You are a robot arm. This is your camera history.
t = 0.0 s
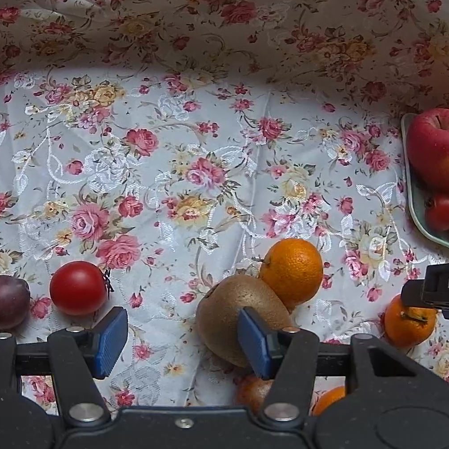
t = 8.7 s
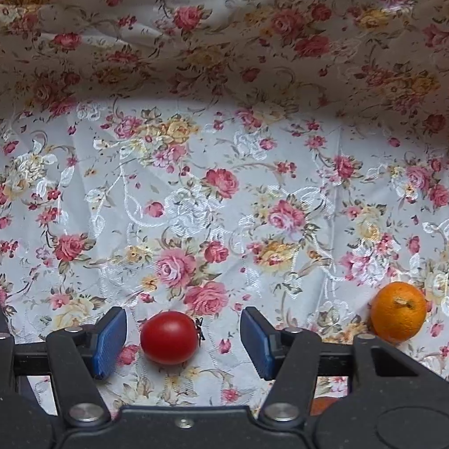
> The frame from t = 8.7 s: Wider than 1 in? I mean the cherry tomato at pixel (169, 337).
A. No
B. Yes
B
